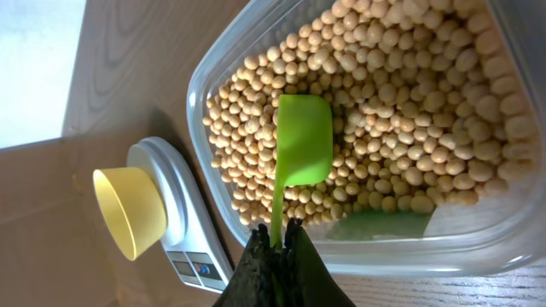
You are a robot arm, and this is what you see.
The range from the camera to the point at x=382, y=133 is 116mm.
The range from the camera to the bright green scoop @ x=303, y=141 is 114mm.
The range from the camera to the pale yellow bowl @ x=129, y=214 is 294mm.
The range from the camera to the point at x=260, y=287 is 64mm.
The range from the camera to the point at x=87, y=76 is 549mm.
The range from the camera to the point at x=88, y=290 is 923mm.
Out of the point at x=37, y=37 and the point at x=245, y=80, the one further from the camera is the point at x=37, y=37.
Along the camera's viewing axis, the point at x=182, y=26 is 277mm out.
